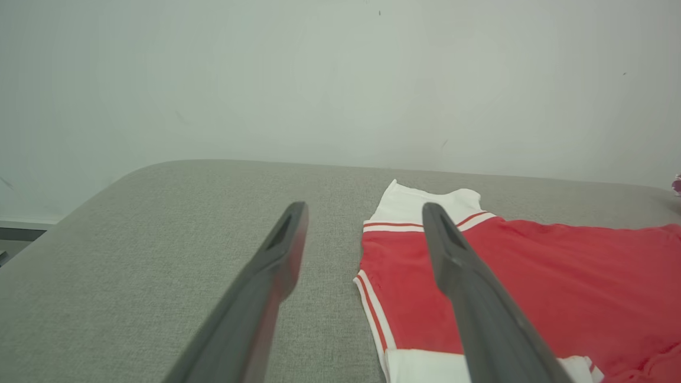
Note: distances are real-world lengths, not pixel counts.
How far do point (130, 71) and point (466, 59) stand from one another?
0.694 metres

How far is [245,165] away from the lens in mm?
483

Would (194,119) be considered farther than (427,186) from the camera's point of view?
Yes

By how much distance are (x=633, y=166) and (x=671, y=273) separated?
61.3 centimetres

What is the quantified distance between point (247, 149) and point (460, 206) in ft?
1.632

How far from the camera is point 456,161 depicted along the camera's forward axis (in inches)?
27.14

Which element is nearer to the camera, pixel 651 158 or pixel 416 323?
pixel 416 323

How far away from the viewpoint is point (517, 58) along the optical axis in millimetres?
585

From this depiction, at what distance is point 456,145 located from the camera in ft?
2.199

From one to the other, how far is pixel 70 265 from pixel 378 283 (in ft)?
0.959

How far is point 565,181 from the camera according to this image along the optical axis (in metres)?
0.512

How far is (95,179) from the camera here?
69.9 centimetres

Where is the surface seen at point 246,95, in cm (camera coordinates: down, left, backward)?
(-20.3, 19.7, -61.8)

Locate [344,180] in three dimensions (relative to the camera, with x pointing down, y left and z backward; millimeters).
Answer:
(-16, -8, -428)

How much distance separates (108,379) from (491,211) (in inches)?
16.31

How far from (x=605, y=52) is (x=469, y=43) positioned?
1.035ft

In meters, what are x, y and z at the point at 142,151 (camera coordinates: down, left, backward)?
(-0.092, 0.454, -0.670)

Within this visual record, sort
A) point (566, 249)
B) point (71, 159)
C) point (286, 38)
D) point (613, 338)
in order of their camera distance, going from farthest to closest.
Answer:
1. point (71, 159)
2. point (286, 38)
3. point (566, 249)
4. point (613, 338)

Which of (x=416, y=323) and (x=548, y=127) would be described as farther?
(x=548, y=127)

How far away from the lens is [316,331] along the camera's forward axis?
0.214m

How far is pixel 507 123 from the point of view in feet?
2.125

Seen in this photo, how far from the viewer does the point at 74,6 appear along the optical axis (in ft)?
1.767

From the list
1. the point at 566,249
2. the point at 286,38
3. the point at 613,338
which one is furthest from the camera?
the point at 286,38
